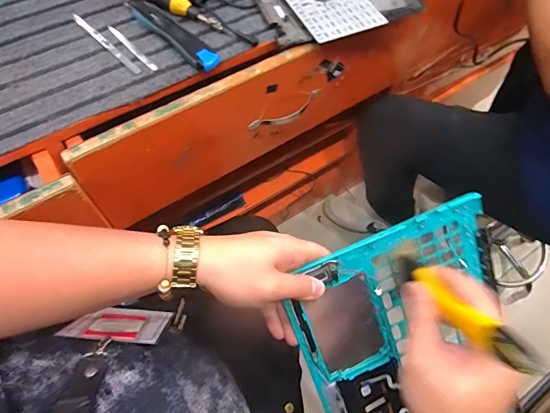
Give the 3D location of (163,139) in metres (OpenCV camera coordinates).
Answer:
(-0.140, -0.084, 0.478)

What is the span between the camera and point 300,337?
0.412 metres

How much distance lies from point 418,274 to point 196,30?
417mm

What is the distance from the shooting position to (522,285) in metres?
1.099

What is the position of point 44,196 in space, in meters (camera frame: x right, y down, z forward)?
(-0.243, -0.010, 0.403)

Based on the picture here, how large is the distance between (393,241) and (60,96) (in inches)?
16.52

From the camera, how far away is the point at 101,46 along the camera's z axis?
1.621 feet

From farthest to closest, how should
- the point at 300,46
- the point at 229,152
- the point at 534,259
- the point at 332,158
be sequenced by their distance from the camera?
the point at 534,259 → the point at 332,158 → the point at 229,152 → the point at 300,46

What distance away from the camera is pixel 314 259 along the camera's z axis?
0.393 metres

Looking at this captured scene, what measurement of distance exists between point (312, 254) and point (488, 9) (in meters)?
0.760

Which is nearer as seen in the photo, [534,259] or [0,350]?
[0,350]

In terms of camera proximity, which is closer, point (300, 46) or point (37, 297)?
point (37, 297)

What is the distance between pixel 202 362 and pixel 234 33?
411mm

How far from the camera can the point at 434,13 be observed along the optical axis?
2.073ft

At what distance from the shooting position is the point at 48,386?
315 millimetres

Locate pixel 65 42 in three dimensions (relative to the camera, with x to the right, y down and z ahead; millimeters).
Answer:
(-277, -216, 496)

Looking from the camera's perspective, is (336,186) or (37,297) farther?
(336,186)

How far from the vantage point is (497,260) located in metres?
1.227

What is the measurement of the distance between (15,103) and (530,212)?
83.8 cm

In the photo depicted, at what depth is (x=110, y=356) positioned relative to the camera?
0.355 meters

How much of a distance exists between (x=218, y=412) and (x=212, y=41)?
435 mm

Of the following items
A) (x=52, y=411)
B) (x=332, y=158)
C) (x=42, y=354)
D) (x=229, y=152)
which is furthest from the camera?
(x=332, y=158)

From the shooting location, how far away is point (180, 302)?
53.8cm
